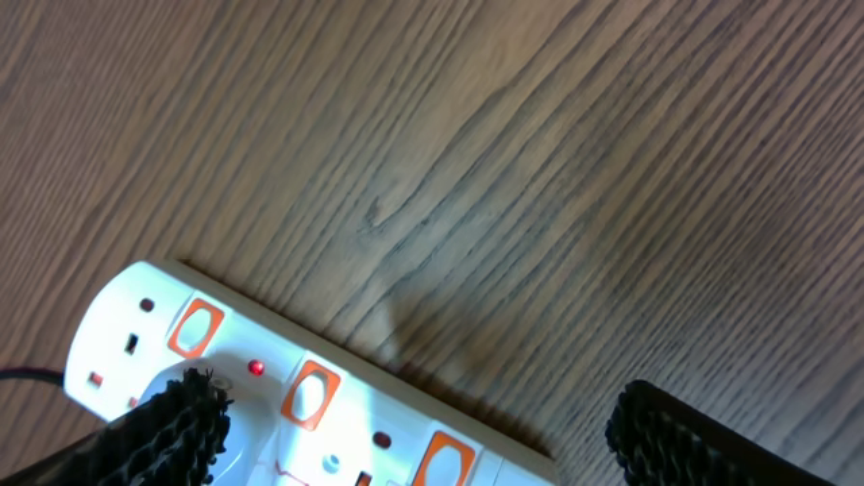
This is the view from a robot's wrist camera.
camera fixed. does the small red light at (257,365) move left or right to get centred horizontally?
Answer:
right
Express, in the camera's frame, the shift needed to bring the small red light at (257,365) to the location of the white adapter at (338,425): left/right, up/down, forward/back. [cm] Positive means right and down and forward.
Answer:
+3.2, +1.9, -0.9
